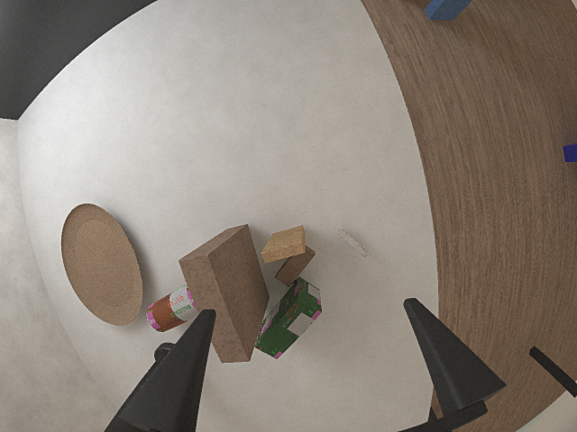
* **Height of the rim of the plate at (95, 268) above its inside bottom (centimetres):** 1.8
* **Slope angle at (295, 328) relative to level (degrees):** 0
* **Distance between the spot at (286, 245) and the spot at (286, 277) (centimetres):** 10.1
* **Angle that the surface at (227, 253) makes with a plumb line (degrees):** 0
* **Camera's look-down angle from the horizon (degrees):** 81
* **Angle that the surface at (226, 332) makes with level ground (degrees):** 0
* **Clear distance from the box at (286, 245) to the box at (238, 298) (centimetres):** 3.1
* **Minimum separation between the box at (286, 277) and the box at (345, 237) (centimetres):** 4.2
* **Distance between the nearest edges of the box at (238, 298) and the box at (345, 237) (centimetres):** 11.9
